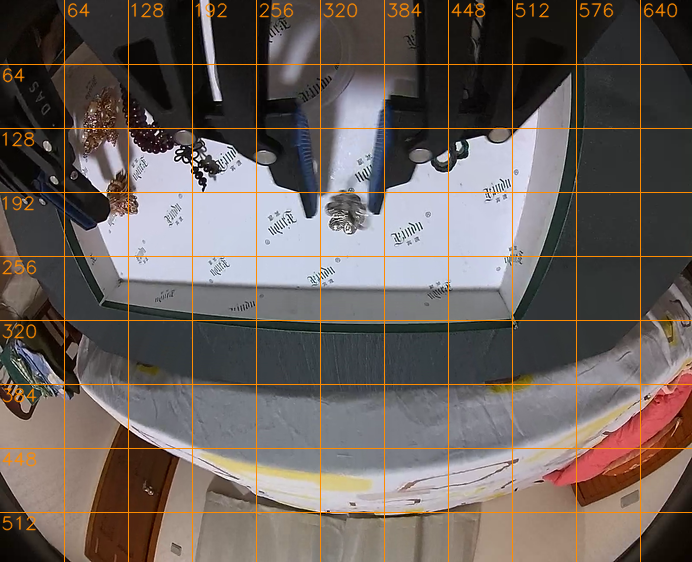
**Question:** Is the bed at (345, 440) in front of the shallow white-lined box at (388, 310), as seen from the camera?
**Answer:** no

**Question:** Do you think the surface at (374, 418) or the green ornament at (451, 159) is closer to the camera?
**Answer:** the green ornament at (451, 159)

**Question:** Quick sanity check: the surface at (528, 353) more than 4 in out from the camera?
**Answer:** yes

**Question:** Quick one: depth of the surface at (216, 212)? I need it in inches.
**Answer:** 5.7 in

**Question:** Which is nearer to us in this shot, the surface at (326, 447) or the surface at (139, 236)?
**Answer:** the surface at (139, 236)

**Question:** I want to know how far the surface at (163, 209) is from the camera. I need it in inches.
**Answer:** 5.7 in

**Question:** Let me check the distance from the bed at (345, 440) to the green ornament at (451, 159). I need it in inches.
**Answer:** 12.0 in

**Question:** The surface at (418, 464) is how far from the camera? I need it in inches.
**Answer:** 9.7 in

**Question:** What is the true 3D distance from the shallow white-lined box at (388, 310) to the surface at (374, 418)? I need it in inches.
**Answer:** 7.9 in

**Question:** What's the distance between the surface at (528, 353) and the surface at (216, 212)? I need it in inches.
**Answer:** 12.8 in

